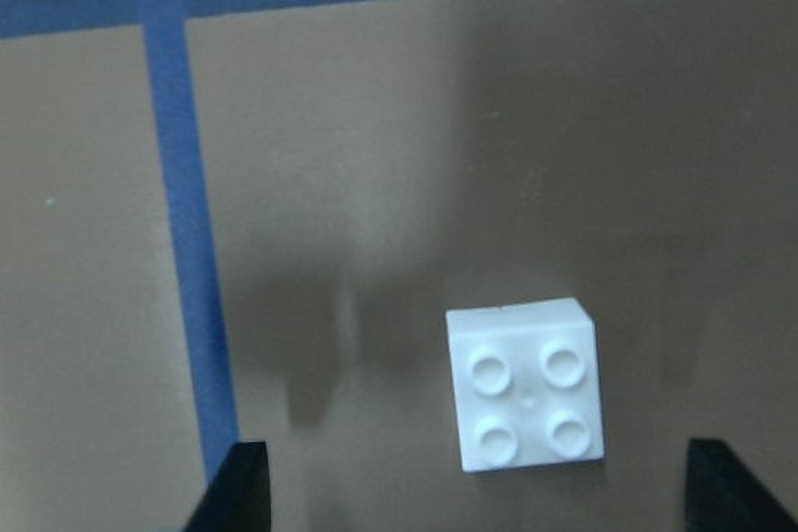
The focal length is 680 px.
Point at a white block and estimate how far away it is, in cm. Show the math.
Position in the image: (523, 361)
Edge pixels: (518, 305), (534, 465)
Size in pixels = sqrt((534 - 518)^2 + (465 - 305)^2) = 161 px
Real size ≈ 3.6 cm
Distance = focal length * real size / size in pixels = 680 * 3.6 / 161 = 15.2 cm
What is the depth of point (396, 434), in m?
0.17
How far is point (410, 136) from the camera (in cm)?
16.3
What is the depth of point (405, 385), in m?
0.17
